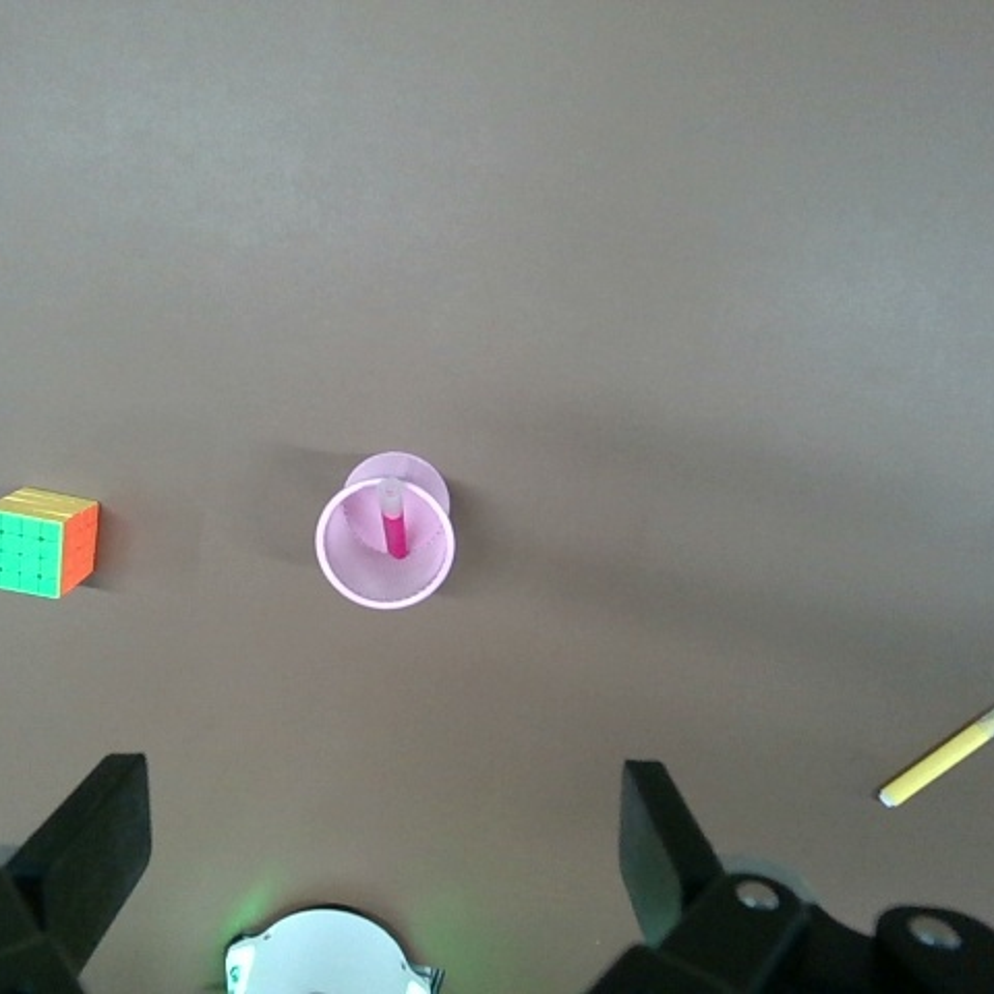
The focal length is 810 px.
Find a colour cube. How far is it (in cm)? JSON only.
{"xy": [38, 533], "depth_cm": 57.1}
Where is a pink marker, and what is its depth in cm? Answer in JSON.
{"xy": [392, 487], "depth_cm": 50.6}
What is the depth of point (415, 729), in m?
0.671
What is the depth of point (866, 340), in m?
0.577
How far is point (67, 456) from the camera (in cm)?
61.7
